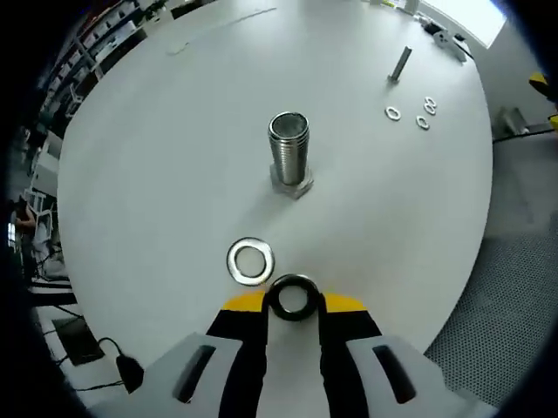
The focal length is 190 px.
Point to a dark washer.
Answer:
(292, 296)

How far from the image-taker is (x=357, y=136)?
154 millimetres

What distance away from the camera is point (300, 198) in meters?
0.143

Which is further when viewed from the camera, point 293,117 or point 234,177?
point 234,177

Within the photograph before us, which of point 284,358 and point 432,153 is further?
point 432,153

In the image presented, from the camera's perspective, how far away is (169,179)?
150mm

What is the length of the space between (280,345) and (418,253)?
0.456ft

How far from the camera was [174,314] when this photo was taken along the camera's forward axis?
0.125m

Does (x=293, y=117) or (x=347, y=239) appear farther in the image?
(x=347, y=239)

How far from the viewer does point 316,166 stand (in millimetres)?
148

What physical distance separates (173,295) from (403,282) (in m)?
0.199

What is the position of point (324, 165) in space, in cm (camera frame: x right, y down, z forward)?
(2.9, -4.0, 14.8)

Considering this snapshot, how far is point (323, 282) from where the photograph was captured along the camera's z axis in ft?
0.425

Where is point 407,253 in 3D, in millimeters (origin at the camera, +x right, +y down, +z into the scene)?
(100, 34, 131)

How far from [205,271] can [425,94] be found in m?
0.348

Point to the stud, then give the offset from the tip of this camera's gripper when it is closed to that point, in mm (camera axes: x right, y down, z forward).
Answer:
[289, 155], offset (2, -79, -37)

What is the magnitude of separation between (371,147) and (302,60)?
155mm

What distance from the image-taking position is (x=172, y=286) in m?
0.130

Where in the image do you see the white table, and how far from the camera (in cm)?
[157, 174], 15.2 cm

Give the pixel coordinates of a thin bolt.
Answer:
(399, 64)

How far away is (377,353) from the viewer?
0.047 m
